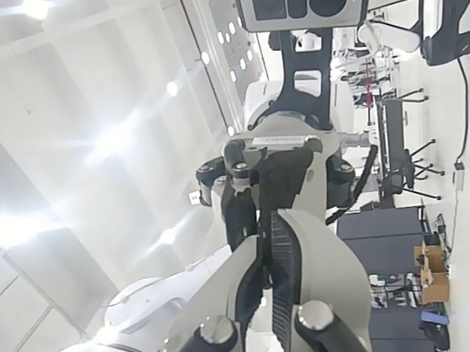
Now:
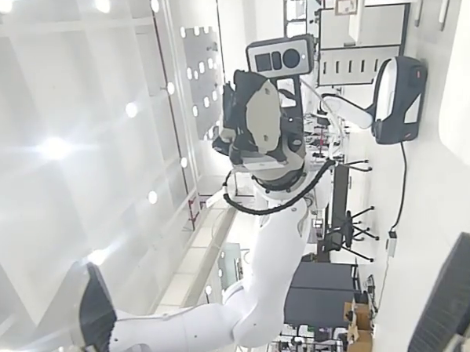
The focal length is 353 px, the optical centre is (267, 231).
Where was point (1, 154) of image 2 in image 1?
[68, 155]
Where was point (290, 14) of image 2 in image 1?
out of view
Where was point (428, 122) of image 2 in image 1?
out of view
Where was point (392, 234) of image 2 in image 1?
[459, 166]
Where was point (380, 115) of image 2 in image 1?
[428, 32]
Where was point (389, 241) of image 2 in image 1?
[456, 174]
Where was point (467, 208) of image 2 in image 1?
out of view
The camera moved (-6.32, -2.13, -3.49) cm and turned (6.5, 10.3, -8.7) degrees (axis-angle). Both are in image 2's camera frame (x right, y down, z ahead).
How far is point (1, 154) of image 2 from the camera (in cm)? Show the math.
In image 1: (68, 155)
Lens distortion: small
Corrected for the turn = (68, 155) rotated by (-6.5, -10.3, 8.7) degrees = (-6, 152)
Shift in x = -6 - 1 = -7 px, too small to triangulate
Depth: about 431.1 cm
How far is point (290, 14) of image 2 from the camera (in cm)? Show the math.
In image 1: out of view, so can't triangulate
Depth: about 702.1 cm
